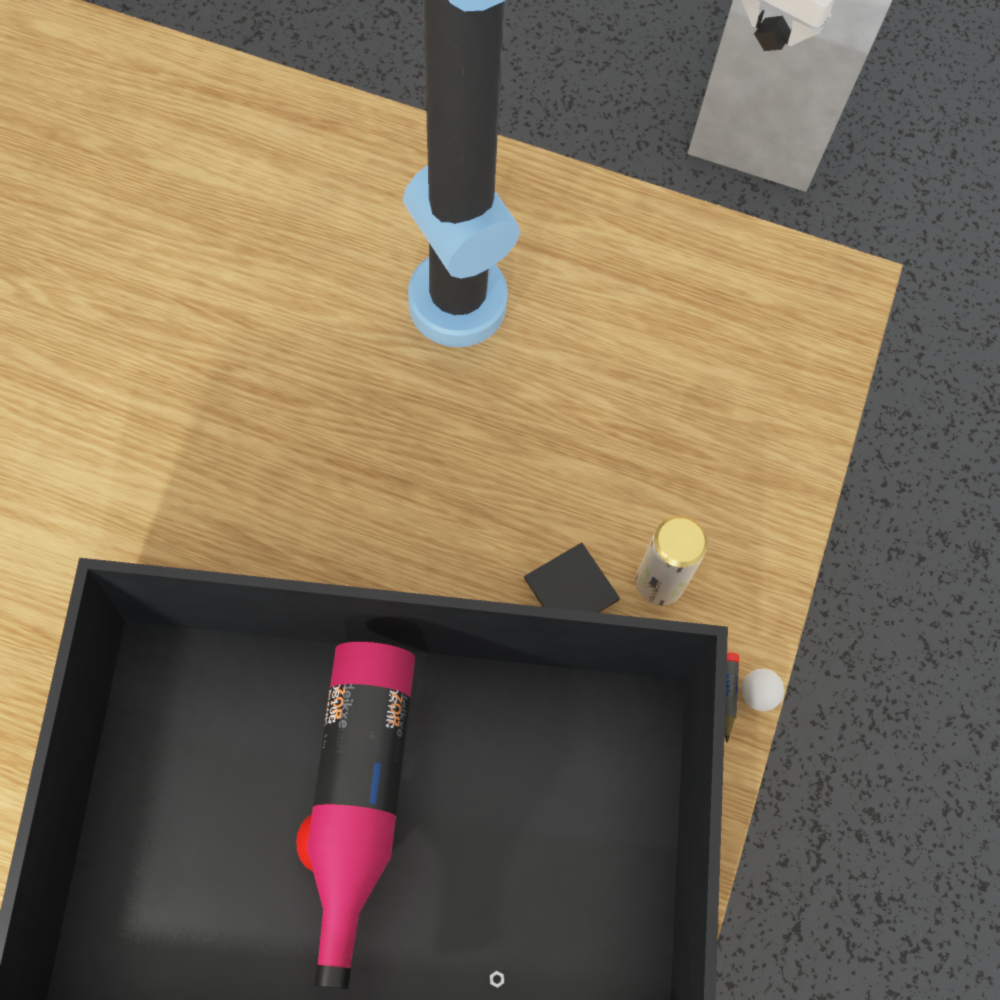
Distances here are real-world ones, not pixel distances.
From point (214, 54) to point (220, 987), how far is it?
108.4 cm

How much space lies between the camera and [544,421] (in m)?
1.51

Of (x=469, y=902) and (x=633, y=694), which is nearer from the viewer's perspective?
(x=469, y=902)

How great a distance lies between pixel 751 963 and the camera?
194.1cm

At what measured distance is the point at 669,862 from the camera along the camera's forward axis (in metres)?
1.34

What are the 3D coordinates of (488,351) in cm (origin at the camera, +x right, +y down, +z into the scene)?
(-1.3, -16.8, 153.9)

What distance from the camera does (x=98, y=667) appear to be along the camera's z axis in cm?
131.6

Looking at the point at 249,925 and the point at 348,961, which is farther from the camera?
the point at 249,925

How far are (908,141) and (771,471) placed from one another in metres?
1.25

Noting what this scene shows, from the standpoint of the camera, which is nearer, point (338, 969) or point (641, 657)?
point (338, 969)

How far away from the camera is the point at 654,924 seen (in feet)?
4.31

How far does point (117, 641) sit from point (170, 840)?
207 millimetres

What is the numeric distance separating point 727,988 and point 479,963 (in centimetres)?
76.3

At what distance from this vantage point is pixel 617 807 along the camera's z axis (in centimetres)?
135.3

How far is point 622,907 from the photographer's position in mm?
1318

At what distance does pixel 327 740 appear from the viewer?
124.1cm

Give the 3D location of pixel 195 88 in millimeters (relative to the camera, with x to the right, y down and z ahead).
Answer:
(-370, -500, 1651)

